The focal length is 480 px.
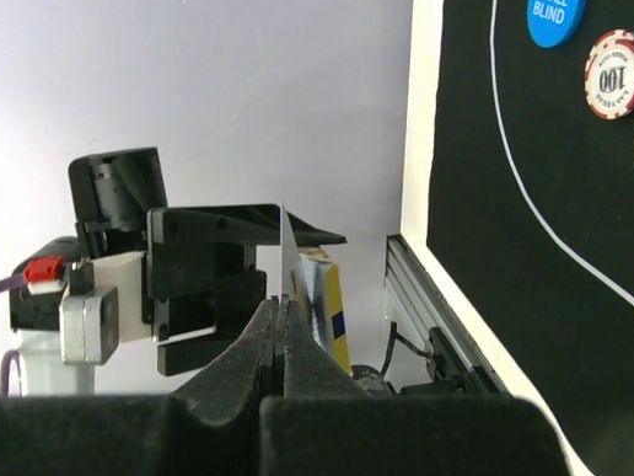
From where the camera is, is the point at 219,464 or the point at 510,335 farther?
the point at 510,335

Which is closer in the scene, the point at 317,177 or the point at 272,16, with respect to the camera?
the point at 272,16

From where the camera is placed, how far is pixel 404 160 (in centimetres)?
62.4

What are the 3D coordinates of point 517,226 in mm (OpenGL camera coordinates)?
(155, 8, -377)

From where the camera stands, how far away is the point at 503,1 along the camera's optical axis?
36.4 centimetres

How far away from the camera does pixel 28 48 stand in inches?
20.91

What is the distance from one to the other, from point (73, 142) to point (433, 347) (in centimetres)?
50.5

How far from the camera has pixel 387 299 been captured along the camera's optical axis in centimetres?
77.7

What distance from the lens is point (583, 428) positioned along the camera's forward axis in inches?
12.67

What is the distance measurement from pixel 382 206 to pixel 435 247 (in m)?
0.174

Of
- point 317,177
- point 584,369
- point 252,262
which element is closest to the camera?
point 584,369

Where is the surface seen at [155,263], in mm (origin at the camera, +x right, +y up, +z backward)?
(-112, -18, -332)

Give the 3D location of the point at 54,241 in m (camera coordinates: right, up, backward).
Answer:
(-0.231, -0.003, -0.416)

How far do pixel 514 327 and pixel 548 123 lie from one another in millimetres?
167

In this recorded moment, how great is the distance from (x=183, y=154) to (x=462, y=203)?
0.355m

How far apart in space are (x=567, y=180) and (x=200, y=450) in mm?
324

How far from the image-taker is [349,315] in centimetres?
79.4

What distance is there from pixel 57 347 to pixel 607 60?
1.472 feet

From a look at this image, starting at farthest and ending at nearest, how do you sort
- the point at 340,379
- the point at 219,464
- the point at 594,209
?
the point at 594,209 → the point at 340,379 → the point at 219,464

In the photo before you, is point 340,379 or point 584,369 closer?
point 340,379

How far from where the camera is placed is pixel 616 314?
28.3cm

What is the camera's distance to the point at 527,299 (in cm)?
37.4

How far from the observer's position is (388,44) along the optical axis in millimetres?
603
